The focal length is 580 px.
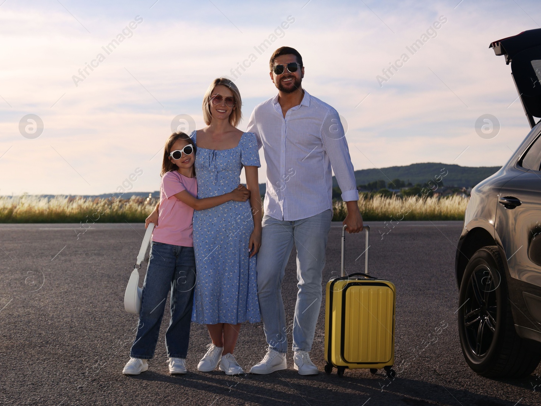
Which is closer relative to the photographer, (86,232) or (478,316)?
(478,316)

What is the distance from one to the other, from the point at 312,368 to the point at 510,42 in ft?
9.01

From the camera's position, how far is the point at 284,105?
173 inches

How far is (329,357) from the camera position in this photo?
4.03m

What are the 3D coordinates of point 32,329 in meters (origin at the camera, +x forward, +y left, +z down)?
(5.12, 2.12, 1.13)

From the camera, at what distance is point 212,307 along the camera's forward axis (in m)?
4.09

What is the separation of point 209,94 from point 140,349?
6.18 feet

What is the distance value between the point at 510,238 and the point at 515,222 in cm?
11

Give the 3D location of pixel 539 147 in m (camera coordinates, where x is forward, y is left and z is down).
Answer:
(3.86, -1.78, -0.37)

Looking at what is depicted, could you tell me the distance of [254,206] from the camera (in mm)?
4194

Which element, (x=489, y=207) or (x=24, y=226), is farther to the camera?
(x=24, y=226)

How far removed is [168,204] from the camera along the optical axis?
13.7 feet

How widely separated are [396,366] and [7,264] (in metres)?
6.81

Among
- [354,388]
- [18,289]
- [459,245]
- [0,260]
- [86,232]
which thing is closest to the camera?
[354,388]

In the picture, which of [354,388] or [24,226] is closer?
[354,388]

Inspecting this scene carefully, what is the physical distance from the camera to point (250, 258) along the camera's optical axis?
4.21 meters

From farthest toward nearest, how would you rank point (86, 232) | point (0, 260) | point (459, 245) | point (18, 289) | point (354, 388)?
point (86, 232) → point (0, 260) → point (18, 289) → point (459, 245) → point (354, 388)

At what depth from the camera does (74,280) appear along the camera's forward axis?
760 cm

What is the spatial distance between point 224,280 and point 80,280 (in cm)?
411

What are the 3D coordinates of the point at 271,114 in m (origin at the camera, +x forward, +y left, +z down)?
(4.39, -0.01, -0.67)

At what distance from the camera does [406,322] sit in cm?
547

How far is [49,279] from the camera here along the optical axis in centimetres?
766

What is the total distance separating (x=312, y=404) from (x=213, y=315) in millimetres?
1025
